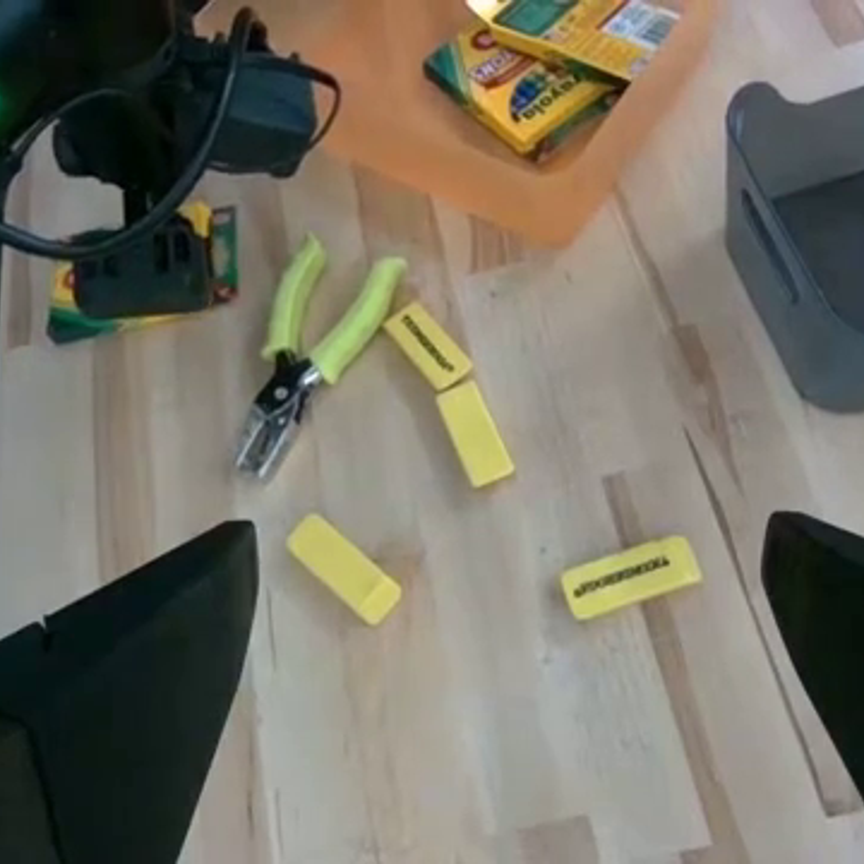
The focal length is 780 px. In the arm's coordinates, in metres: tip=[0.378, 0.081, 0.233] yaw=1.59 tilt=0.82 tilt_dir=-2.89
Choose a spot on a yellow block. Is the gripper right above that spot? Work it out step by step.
Yellow block: at (646, 572)
Going straight down, the gripper lands at: (625, 713)
Gap right in the picture ≈ 0.014 m
Gap up in the picture ≈ 0.055 m
Picture right, in the arm's axes = (cos(yaw), sin(yaw)) = (cos(1.59), sin(1.59)) = (-0.019, 1.000)
Picture up, in the arm's axes = (-sin(yaw), cos(yaw)) = (-1.000, -0.019)
Move = gap right * picture right + gap up * picture up = 0.014 * (-0.019, 1.000) + 0.055 * (-1.000, -0.019) = (-0.055, 0.013) m
Goal = tip + move = (0.378, 0.081) + (-0.055, 0.013) = (0.323, 0.094) m
Length of the move = sqrt((-0.055)^2 + 0.013^2) = 0.057 m
Lined up (within 0.02 m)? 0.057 >= 0.02, so no
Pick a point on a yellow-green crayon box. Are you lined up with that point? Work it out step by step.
Yellow-green crayon box: at (536, 104)
Going straight down, the gripper lands at: (625, 713)
Gap right in the picture ≈ -0.019 m
Gap up in the picture ≈ 0.317 m
Picture right, in the arm's axes = (cos(yaw), sin(yaw)) = (cos(1.59), sin(1.59)) = (-0.019, 1.000)
Picture up, in the arm's axes = (-sin(yaw), cos(yaw)) = (-1.000, -0.019)
Move = gap right * picture right + gap up * picture up = -0.019 * (-0.019, 1.000) + 0.317 * (-1.000, -0.019) = (-0.317, -0.025) m
Goal = tip + move = (0.378, 0.081) + (-0.317, -0.025) = (0.061, 0.056) m
Length of the move = sqrt((-0.317)^2 + (-0.025)^2) = 0.318 m
Lined up (within 0.02 m)? 0.318 >= 0.02, so no
